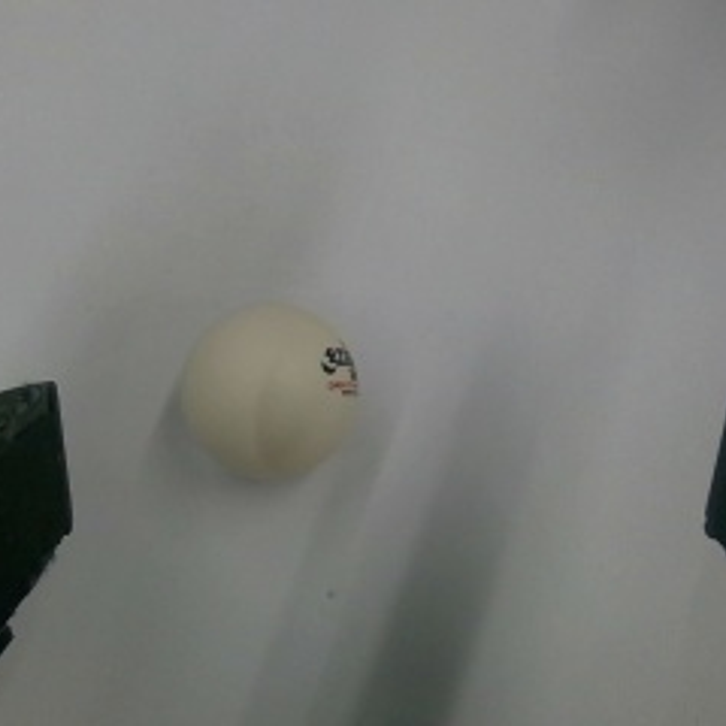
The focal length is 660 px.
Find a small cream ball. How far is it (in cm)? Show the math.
Pixel: (273, 391)
Edges: (210, 330), (332, 452)
Size in pixels = sqrt((332 - 210)^2 + (452 - 330)^2) = 173 px
Physical size: about 3.9 cm
Depth = focal length * physical size / size in pixels = 660 * 3.9 / 173 = 14.9 cm
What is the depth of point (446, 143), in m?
0.20
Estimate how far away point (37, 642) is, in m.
0.17
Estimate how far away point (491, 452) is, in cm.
16.7
